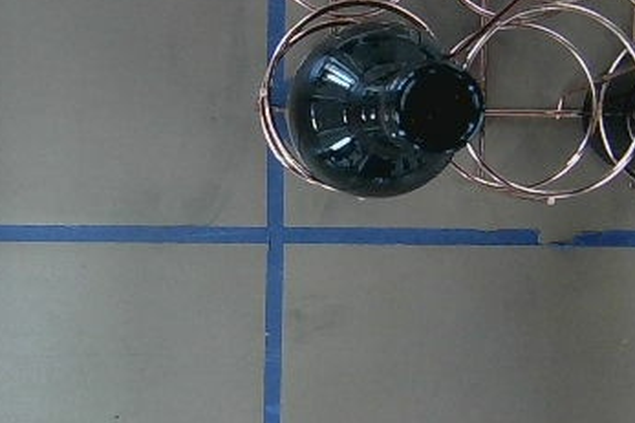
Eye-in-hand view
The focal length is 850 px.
<question>Ignore everything else; how wide is the bottle at (381, 110)?</question>
<answer>6.9 centimeters</answer>
